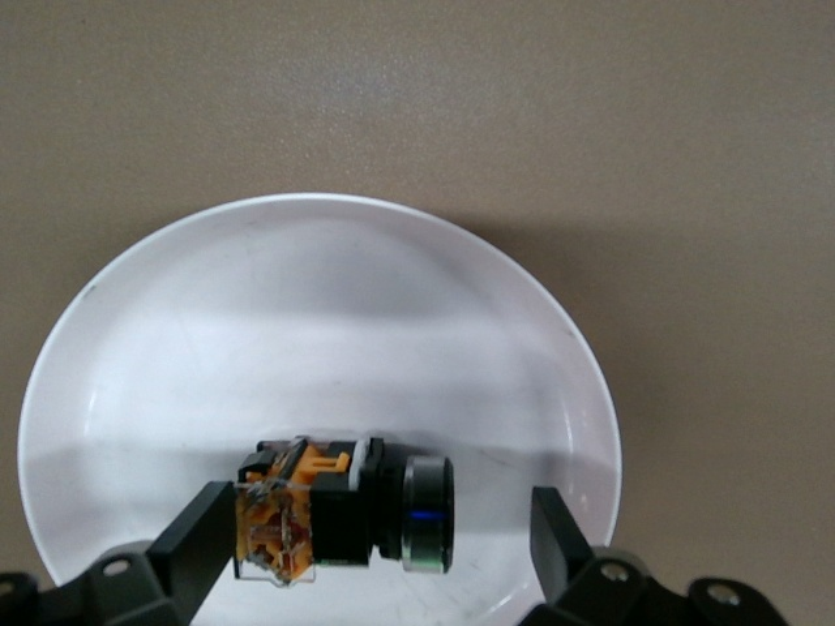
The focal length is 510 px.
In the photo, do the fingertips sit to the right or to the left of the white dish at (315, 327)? Right
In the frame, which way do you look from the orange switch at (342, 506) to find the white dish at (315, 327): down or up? Up
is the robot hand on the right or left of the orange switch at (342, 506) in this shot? Right
